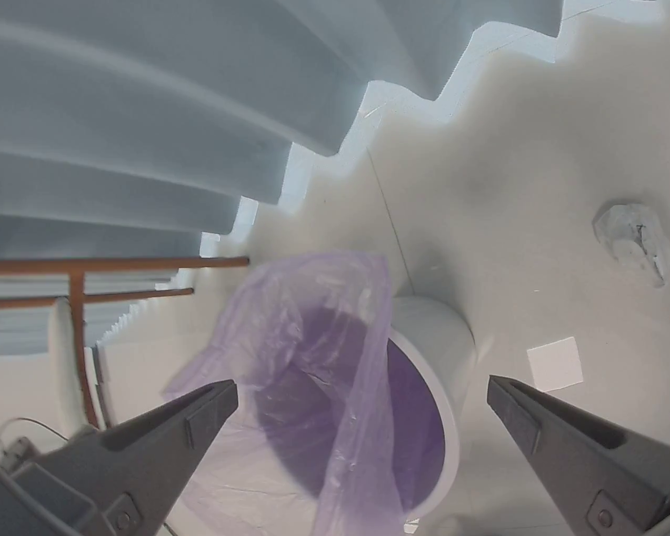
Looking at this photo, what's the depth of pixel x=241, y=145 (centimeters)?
around 45.0 centimeters
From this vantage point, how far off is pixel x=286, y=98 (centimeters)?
around 33.5 centimeters
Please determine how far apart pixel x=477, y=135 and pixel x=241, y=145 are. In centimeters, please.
around 39.6 centimeters
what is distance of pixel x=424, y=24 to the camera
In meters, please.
around 0.245 meters
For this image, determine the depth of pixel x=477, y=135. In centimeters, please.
around 35.2 centimeters
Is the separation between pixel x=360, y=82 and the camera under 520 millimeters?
yes
